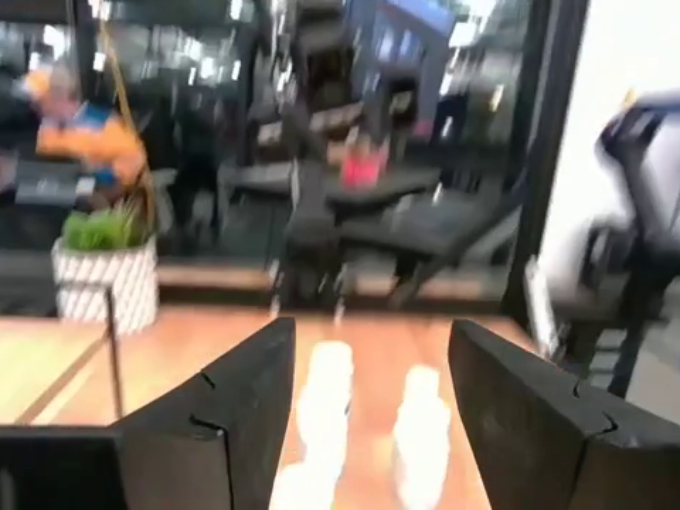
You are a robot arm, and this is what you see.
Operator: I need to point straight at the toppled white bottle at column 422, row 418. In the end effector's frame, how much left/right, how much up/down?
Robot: right by 0.064 metres / down by 0.201 metres
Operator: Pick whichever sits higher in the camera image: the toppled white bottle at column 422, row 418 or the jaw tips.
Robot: the jaw tips
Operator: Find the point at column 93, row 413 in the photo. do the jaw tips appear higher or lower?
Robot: higher
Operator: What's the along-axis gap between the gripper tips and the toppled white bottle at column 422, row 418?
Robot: roughly 0.220 metres
